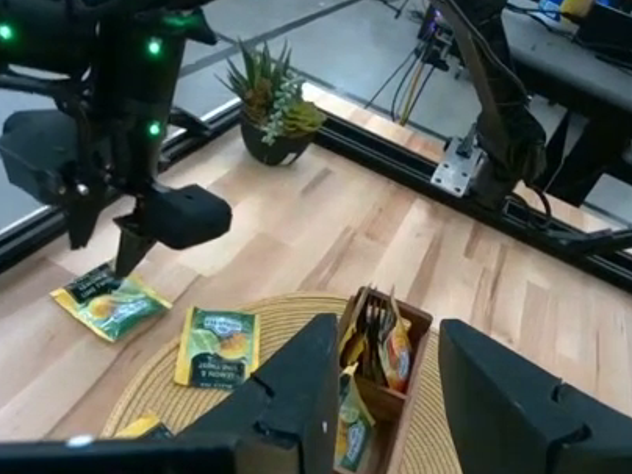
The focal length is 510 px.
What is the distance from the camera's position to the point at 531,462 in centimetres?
6.3

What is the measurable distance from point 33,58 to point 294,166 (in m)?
0.399

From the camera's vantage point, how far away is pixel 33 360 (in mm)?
387

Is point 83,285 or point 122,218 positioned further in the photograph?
point 83,285

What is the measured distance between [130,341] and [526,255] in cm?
50.4

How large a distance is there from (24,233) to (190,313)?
163mm

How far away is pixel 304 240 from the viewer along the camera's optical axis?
1.888 ft

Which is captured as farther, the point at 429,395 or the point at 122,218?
the point at 429,395

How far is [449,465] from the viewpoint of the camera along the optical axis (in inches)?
15.77

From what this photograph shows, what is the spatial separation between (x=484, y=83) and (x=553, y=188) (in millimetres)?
543

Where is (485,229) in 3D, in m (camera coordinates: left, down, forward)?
(-0.238, -0.011, 0.693)

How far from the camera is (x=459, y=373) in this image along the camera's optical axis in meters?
0.089

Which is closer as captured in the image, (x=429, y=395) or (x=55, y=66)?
(x=55, y=66)

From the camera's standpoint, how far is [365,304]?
16.33 inches

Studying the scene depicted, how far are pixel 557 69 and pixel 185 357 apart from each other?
2.702 ft

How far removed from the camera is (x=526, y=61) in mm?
900

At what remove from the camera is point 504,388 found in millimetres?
71

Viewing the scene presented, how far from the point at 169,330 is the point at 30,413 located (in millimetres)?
117

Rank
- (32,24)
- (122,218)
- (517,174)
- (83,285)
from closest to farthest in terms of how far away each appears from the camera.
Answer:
(32,24), (122,218), (83,285), (517,174)

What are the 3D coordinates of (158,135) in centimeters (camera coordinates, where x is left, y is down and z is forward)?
(11.2, -7.3, 37.5)

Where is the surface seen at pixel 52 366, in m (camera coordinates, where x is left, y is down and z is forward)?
(0.196, 0.097, 0.387)

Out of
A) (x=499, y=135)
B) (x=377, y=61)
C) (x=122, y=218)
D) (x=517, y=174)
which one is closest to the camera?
(x=122, y=218)

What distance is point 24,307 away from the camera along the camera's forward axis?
1.381 ft
